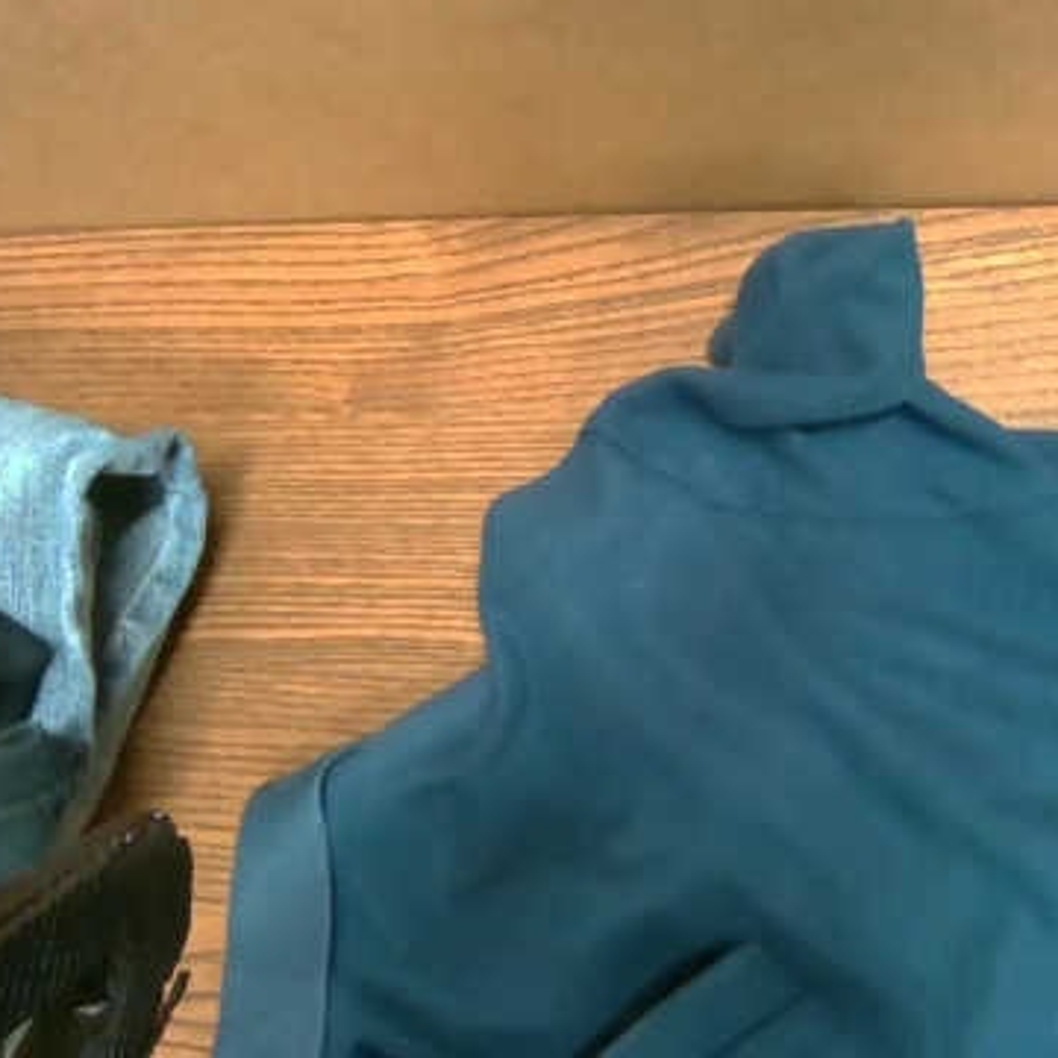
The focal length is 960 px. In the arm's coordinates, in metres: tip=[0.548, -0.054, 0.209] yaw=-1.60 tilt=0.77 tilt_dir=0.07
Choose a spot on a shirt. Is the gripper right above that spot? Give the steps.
Shirt: pixel (968, 677)
Spot straight below the gripper: (710, 849)
Offset right in the picture ≈ 0.081 m
Offset up in the picture ≈ 0.050 m
Picture right, in the arm's axes = (cos(yaw), sin(yaw)) = (cos(-1.60), sin(-1.60)) = (-0.029, -1.000)
Picture up, in the arm's axes = (-sin(yaw), cos(yaw)) = (1.000, -0.029)
Move = offset right × picture right + offset up × picture up = 0.081 × (-0.029, -1.000) + 0.050 × (1.000, -0.029) = (0.048, -0.082) m
Goal = tip + move = (0.548, -0.054) + (0.048, -0.082) = (0.596, -0.136) m
Length of the move = √(0.048² + (-0.082)²) = 0.095 m
Lined up (within 0.02 m)? 0.095 ≥ 0.02, so no
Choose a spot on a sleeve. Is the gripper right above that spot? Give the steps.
Sleeve: pixel (836, 295)
Spot straight below the gripper: (710, 849)
Offset right in the picture ≈ 0.044 m
Offset up in the picture ≈ 0.170 m
Picture right, in the arm's axes = (cos(yaw), sin(yaw)) = (cos(-1.60), sin(-1.60)) = (-0.029, -1.000)
Picture up, in the arm's axes = (-sin(yaw), cos(yaw)) = (1.000, -0.029)
Move = offset right × picture right + offset up × picture up = 0.044 × (-0.029, -1.000) + 0.170 × (1.000, -0.029) = (0.169, -0.049) m
Goal = tip + move = (0.548, -0.054) + (0.169, -0.049) = (0.717, -0.103) m
Length of the move = √(0.169² + (-0.049)²) = 0.176 m
Lined up (within 0.02 m)? 0.176 ≥ 0.02, so no
